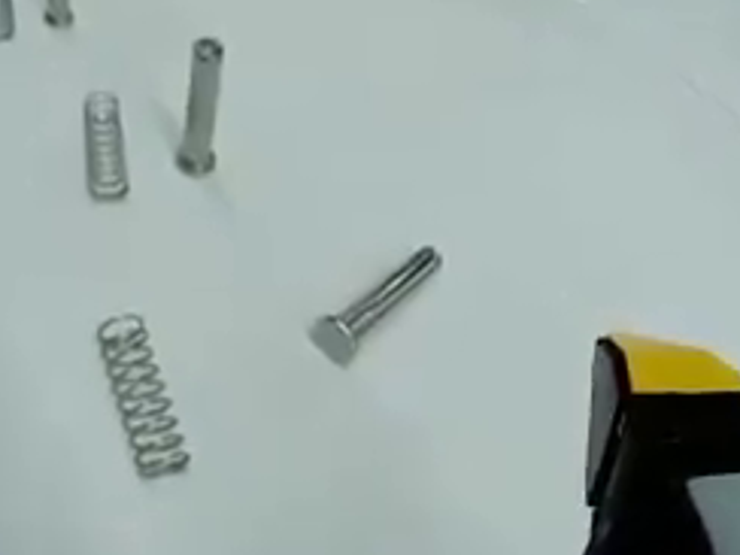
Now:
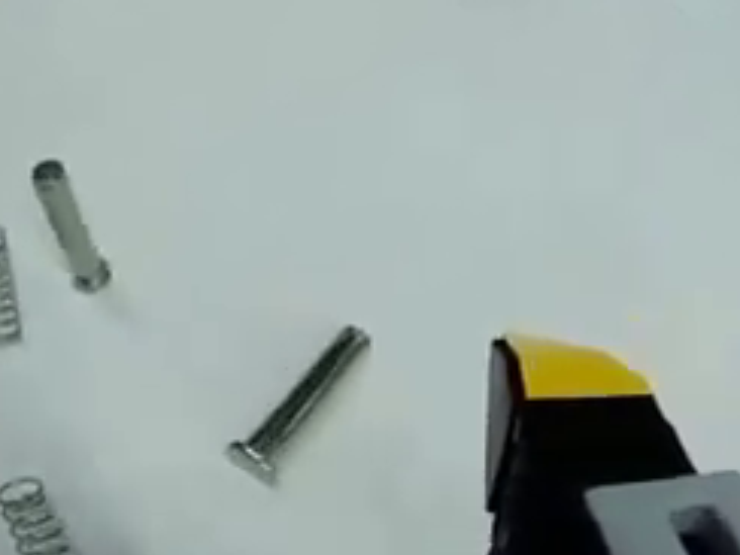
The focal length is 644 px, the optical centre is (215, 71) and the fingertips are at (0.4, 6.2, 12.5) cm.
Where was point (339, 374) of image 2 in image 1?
[413, 287]
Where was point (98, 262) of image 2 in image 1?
[207, 151]
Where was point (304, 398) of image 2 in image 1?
[383, 298]
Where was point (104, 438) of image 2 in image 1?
[195, 301]
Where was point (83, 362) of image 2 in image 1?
[181, 233]
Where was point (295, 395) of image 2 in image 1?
[376, 293]
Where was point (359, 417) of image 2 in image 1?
[421, 325]
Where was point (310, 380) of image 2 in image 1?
[388, 284]
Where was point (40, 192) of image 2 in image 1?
[194, 64]
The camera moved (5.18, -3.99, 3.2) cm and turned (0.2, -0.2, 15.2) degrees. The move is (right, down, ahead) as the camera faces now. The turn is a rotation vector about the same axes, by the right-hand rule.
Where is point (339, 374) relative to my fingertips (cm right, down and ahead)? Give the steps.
Match in image 1: (413, 287)
Lens distortion: too large to triangulate
Depth ≈ 18.9 cm
Right of the camera ≈ 4.0 cm
Down from the camera ≈ 9.8 cm
Offset = (right, down, depth) − fingertips = (4.0, 9.8, 18.9) − (0.4, 6.2, 12.5) = (3.6, 3.6, 6.4) cm
Between the fingers? no
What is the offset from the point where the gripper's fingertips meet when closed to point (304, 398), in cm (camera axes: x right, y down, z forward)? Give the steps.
Match in image 1: (383, 298)
Lens distortion: too large to triangulate
Depth ≈ 18.1 cm
Right of the camera ≈ 2.8 cm
Down from the camera ≈ 10.2 cm
Offset = (right, down, depth) − fingertips = (2.8, 10.2, 18.1) − (0.4, 6.2, 12.5) = (2.4, 4.0, 5.6) cm
Between the fingers? no
